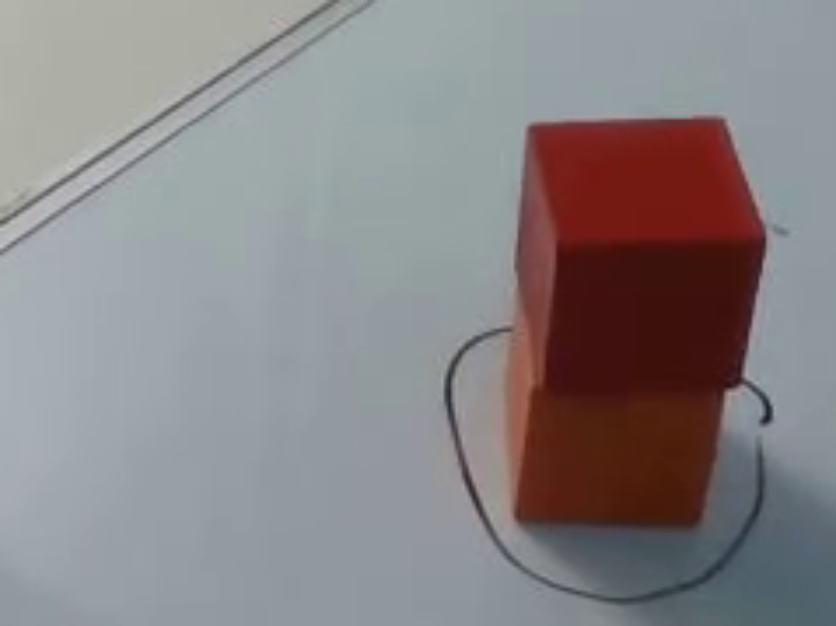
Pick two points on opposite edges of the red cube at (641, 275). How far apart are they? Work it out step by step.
True size: about 6.6 cm
Opposite edges: (641, 124), (641, 389)
Size in the image = 389 - 124 = 265 px
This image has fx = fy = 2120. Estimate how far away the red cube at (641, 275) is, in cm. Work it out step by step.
Depth = focal length * true size / size in the image = 2120 * 6.6 / 265 = 52.8 cm
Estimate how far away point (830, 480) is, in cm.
57.5
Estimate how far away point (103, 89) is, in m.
0.735
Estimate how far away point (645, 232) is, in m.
0.497
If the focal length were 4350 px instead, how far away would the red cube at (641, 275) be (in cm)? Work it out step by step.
Depth = focal length * true size / size in the image = 4350 * 6.6 / 265 = 108.3 cm
